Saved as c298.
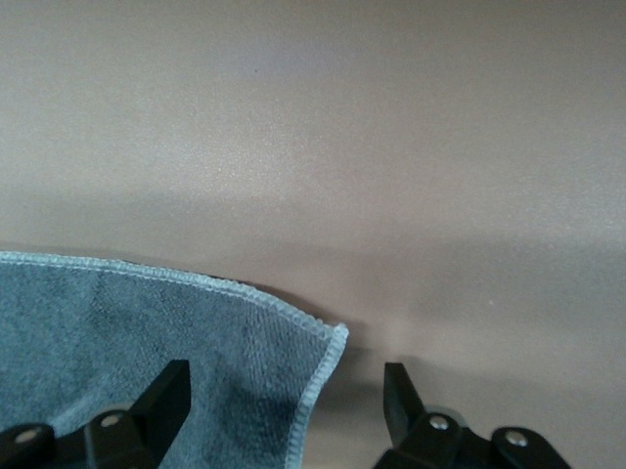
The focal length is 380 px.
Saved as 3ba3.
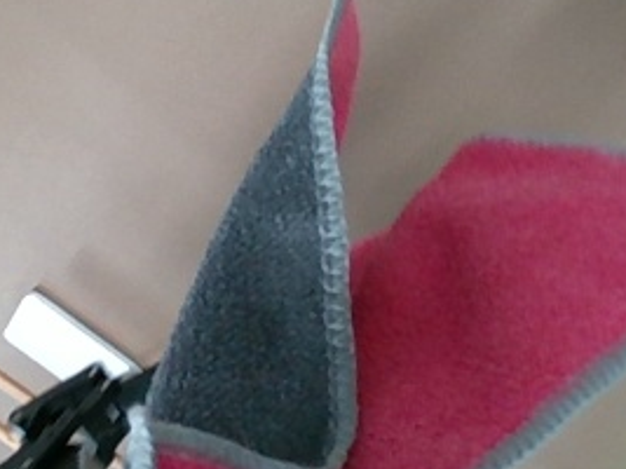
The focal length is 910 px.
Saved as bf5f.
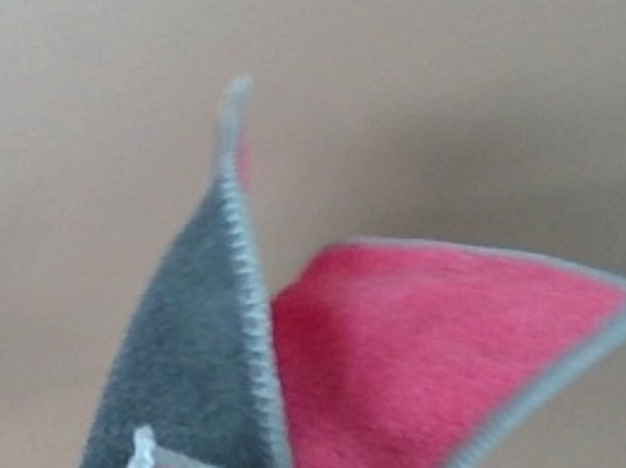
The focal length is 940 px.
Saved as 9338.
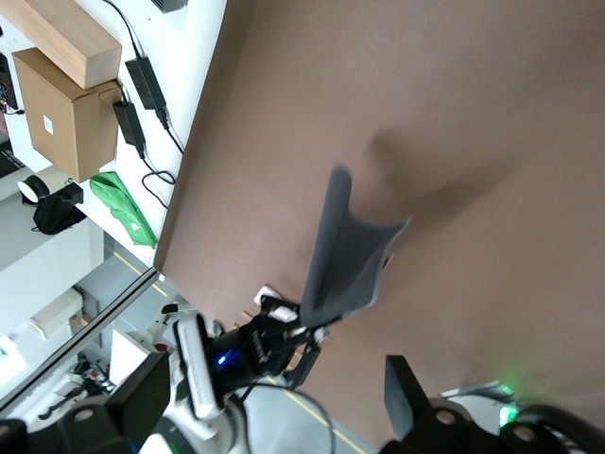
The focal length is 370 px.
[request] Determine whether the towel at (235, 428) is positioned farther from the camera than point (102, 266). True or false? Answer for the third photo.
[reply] False.
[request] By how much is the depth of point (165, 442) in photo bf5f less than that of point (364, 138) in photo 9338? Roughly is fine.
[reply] 466 mm.
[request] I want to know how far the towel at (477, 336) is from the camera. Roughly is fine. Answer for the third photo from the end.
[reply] 194 mm.
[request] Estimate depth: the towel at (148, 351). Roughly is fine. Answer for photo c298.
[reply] 172 mm.
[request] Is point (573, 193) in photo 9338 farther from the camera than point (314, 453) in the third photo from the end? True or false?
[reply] True.
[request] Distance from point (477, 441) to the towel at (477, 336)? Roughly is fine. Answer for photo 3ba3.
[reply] 26 mm.
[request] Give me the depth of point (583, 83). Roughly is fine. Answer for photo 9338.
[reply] 454 mm.
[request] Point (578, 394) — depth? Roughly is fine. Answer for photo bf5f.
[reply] 571 mm.
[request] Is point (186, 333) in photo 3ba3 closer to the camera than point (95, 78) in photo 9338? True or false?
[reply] True.
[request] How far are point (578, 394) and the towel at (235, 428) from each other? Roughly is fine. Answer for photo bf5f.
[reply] 431 mm.
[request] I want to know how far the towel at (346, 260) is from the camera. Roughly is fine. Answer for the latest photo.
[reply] 493 mm.
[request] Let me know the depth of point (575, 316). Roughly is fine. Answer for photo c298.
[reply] 148 mm.
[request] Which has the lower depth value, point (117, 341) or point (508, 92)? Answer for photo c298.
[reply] Point (508, 92).
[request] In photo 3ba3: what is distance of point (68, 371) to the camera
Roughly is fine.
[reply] 1020 mm.
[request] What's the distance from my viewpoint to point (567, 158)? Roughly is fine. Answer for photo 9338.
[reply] 511 mm.
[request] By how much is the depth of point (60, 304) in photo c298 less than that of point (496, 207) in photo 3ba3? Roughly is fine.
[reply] 40 mm.
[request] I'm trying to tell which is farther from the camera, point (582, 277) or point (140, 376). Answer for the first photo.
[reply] Point (140, 376).
